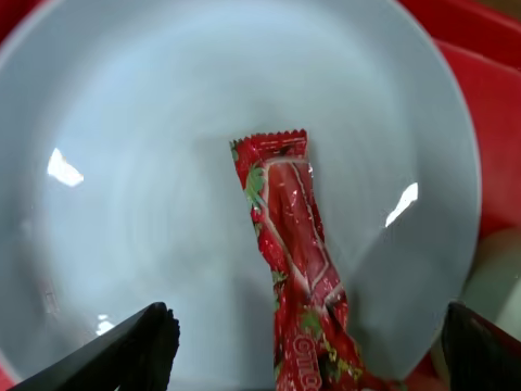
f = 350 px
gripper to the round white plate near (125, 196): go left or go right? For the round white plate near (125, 196), it's left.
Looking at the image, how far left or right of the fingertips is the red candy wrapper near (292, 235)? Should be 0.2 inches left.
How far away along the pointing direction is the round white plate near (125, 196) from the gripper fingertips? Approx. 1.7 inches.
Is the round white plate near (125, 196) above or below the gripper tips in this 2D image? The round white plate near (125, 196) appears above the gripper tips in the 2D image.
